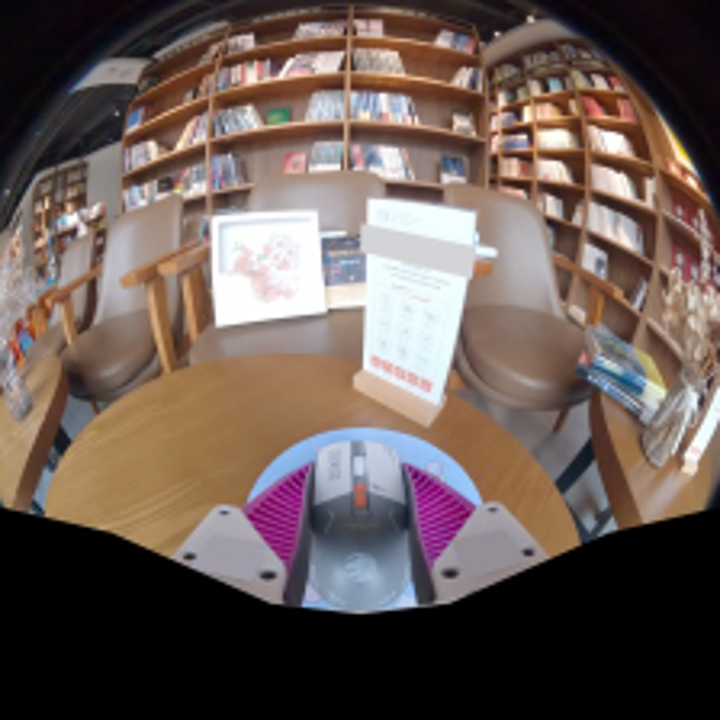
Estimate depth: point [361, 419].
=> 0.297 meters
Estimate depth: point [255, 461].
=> 0.245 meters
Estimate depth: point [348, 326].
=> 0.665 meters
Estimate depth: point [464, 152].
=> 1.465 meters
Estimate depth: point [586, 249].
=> 1.513 meters
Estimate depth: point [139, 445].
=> 0.234 meters
